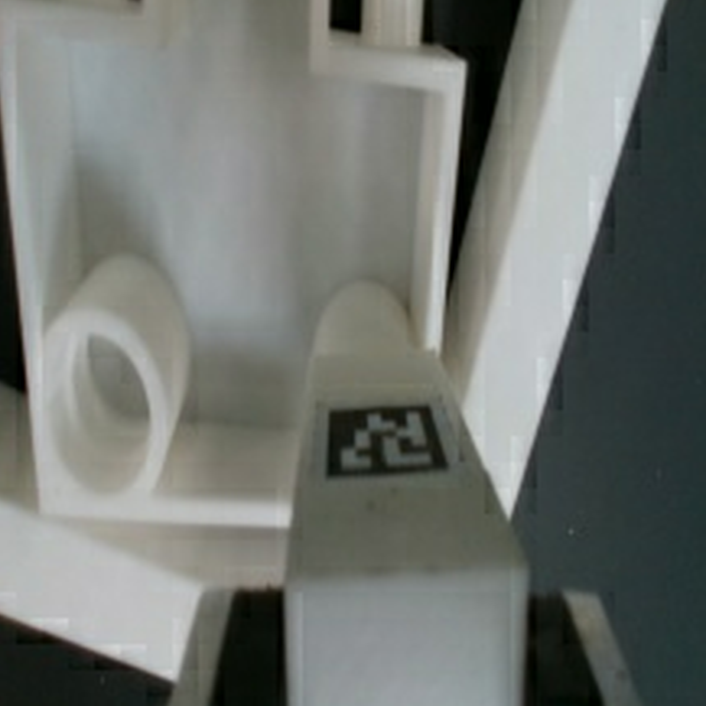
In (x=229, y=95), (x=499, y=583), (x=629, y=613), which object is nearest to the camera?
(x=499, y=583)

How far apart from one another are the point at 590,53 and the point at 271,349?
9.4cm

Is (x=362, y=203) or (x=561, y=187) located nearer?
(x=561, y=187)

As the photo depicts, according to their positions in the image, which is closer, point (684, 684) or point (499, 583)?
point (499, 583)

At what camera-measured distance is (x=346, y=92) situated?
0.457ft

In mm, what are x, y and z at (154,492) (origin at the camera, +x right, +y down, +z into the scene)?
(-54, 22, 142)

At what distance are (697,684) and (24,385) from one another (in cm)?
24.4

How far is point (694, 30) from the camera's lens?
0.14 meters

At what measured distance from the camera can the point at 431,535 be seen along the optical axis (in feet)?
0.23

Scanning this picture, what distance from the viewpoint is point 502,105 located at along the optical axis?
5.44 inches

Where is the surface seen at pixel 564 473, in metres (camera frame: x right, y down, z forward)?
(0.071, 0.023, 0.172)

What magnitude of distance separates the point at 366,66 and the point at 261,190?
39mm

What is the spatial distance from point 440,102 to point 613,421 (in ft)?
0.30

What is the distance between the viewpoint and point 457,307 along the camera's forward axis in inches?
5.65

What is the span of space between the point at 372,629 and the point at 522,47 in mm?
101

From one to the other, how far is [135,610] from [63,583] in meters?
0.02

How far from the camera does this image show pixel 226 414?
0.16 meters

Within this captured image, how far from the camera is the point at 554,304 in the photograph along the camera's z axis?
0.414 feet

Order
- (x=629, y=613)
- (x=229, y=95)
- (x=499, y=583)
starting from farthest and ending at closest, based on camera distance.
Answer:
(x=629, y=613)
(x=229, y=95)
(x=499, y=583)

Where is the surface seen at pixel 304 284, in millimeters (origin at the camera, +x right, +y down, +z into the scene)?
(-14, -11, 150)

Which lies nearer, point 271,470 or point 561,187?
point 561,187

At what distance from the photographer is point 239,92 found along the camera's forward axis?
13.8 cm

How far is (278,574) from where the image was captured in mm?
153
